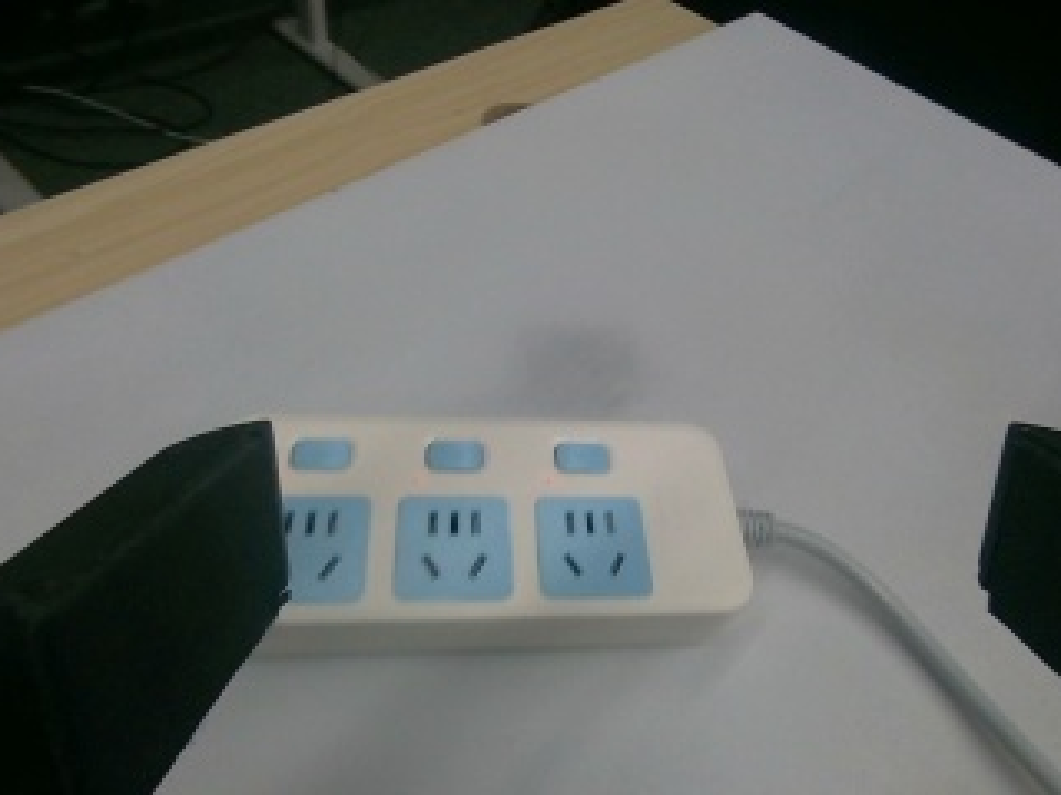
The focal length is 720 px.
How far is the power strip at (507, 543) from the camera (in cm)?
23.4
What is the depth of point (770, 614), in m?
0.251
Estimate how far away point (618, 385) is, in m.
0.305
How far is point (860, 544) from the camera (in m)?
0.275
